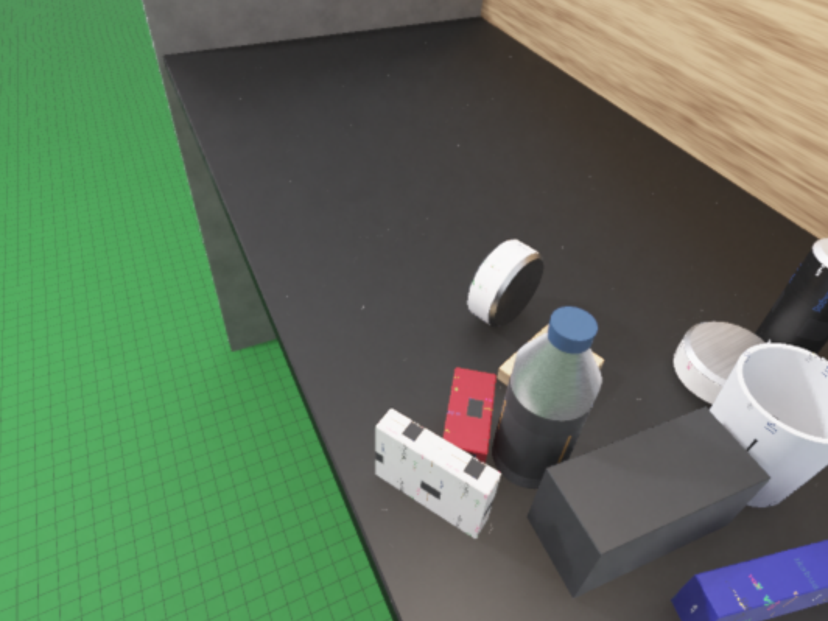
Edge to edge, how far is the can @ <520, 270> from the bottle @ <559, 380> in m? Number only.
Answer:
0.096
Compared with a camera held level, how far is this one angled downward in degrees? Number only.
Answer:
46
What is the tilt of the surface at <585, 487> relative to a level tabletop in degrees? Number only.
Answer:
0
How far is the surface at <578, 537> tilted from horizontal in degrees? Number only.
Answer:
90
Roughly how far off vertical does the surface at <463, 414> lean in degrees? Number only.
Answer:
90
